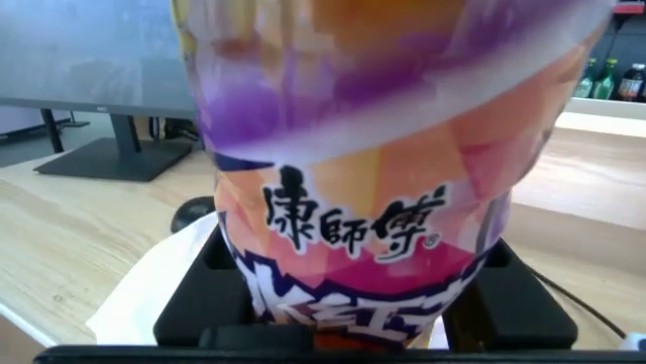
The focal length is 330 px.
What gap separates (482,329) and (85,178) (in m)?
0.68

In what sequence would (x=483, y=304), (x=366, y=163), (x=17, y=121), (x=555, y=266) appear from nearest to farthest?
(x=366, y=163) < (x=483, y=304) < (x=555, y=266) < (x=17, y=121)

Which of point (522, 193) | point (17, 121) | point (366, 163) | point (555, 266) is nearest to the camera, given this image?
point (366, 163)

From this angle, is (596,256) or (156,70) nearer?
(596,256)

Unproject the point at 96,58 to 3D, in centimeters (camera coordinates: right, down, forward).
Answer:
(-39.2, -22.0, 57.3)

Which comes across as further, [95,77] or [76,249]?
[95,77]

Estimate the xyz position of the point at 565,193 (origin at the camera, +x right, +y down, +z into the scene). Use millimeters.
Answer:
(375, 15, 502)

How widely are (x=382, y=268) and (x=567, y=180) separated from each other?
56.1 cm

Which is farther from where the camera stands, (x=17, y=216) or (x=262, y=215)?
(x=17, y=216)

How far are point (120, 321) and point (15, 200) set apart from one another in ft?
1.42

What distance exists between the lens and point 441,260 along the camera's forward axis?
0.209ft

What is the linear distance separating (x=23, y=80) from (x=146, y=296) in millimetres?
618

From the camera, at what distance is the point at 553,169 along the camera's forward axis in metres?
0.49

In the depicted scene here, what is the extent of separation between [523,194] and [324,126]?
22.89 inches

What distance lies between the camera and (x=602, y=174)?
470 millimetres

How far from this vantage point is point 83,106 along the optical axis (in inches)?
23.26

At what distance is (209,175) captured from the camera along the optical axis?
605 mm

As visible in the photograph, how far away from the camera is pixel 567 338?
2.57 inches

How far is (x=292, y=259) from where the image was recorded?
0.06m

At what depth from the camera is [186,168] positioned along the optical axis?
632 mm

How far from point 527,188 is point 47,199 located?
75.0cm

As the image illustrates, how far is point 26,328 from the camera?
11.91 inches

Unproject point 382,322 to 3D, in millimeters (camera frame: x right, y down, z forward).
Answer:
(13, 30, 71)
